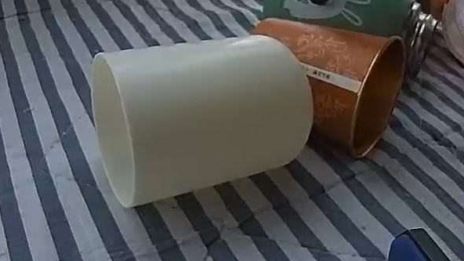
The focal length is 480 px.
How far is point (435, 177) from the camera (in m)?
0.257
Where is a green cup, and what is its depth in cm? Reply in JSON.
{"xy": [374, 5], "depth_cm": 31.1}
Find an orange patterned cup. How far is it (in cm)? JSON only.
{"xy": [356, 71], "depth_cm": 24.4}
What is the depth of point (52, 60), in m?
0.352
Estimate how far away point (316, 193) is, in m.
0.247
